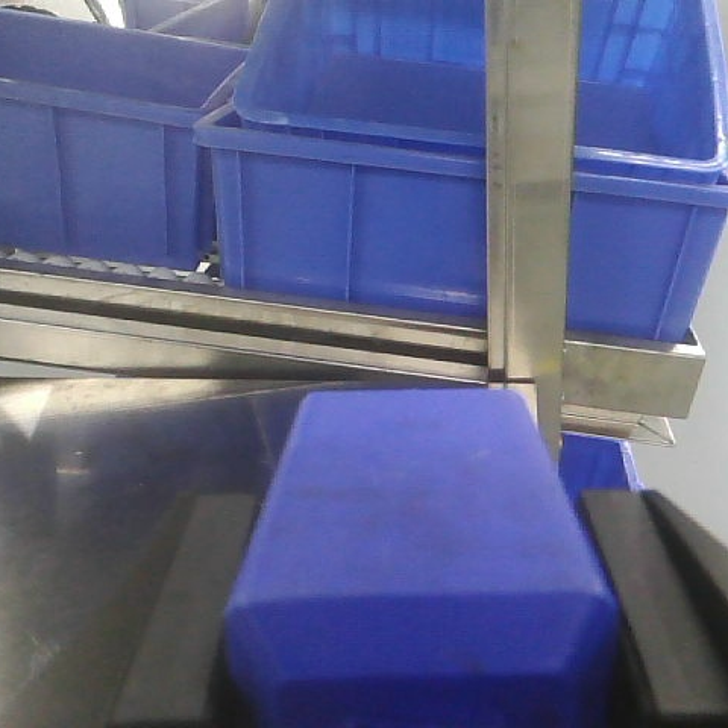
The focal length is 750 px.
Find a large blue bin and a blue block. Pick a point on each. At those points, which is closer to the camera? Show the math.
Large blue bin: at (65, 152), depth ≈ 70.7 cm
Blue block: at (423, 587), depth ≈ 7.8 cm
Comparison: 7.8 < 70.7
Answer: blue block
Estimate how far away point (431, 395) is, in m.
0.121
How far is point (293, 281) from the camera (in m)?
0.700
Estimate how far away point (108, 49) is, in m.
0.916
